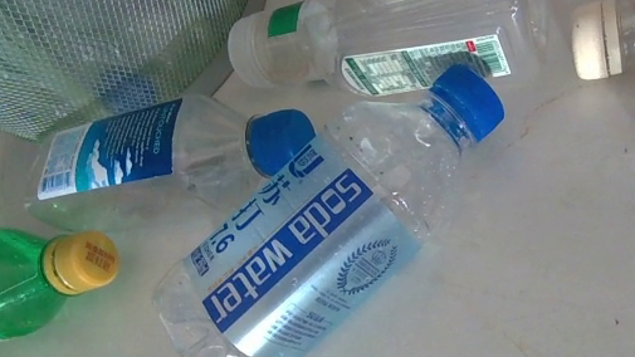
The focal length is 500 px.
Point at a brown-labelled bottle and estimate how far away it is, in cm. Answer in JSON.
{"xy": [620, 35], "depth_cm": 19.9}
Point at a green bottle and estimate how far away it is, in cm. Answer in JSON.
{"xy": [30, 272], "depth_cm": 24.6}
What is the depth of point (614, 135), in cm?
21.6
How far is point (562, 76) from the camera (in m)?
0.234
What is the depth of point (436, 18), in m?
0.205
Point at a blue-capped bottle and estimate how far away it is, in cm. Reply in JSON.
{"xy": [336, 224], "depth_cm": 18.0}
